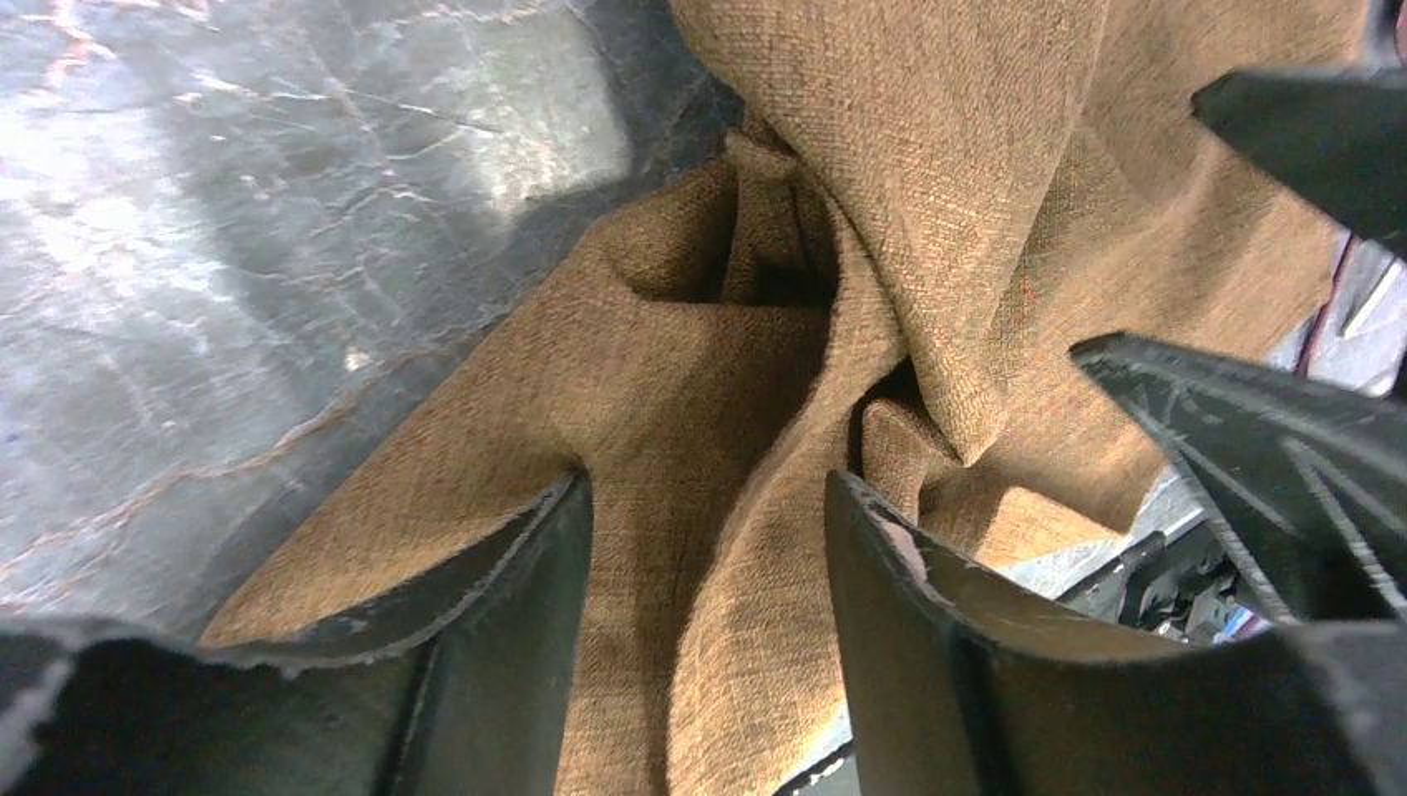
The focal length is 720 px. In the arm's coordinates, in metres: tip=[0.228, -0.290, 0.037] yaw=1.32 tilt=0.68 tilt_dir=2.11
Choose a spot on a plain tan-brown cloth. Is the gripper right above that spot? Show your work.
Plain tan-brown cloth: at (969, 206)
Spot straight below the gripper: (705, 489)
Gap right in the image ≈ 0.044 m
Gap up in the image ≈ 0.057 m
Image right, in the arm's axes = (cos(yaw), sin(yaw)) = (cos(1.32), sin(1.32)) = (0.248, 0.969)
Image up, in the arm's axes = (-sin(yaw), cos(yaw)) = (-0.969, 0.248)
Move = gap right · image right + gap up · image up = 0.044 · (0.248, 0.969) + 0.057 · (-0.969, 0.248) = (-0.044, 0.057) m
New position = tip + move = (0.228, -0.290) + (-0.044, 0.057) = (0.184, -0.233) m
Length of the move = √((-0.044)² + 0.057²) = 0.072 m
Lined up (within 0.02 m)? 0.072 ≥ 0.02, so no
